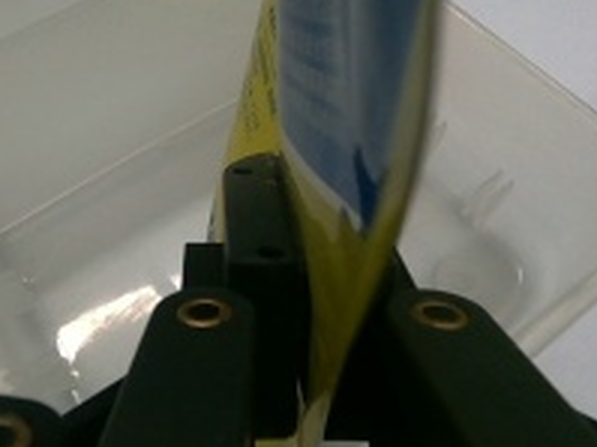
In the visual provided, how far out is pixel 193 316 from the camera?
0.246ft

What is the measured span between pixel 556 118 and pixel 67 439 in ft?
0.652

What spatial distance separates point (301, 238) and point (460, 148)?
136 mm

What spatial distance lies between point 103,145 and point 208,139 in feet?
0.110

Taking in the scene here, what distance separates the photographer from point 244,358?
6.7cm

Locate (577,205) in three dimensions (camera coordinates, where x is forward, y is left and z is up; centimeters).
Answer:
(20.5, -8.2, 0.6)

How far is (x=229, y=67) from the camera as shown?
8.30 inches

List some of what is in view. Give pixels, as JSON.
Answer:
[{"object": "pouch", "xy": [352, 40]}]

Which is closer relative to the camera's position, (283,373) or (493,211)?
(283,373)

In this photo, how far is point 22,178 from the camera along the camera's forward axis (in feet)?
0.629

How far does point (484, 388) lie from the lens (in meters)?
0.065

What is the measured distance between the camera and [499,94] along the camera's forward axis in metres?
0.224

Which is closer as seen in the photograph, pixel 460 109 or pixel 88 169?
pixel 88 169

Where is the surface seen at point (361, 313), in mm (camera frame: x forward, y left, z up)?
(82, -7, -11)

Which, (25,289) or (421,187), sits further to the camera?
(421,187)

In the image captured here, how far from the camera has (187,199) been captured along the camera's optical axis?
198 mm

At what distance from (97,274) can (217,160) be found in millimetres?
51

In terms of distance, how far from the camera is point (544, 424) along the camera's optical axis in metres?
0.061
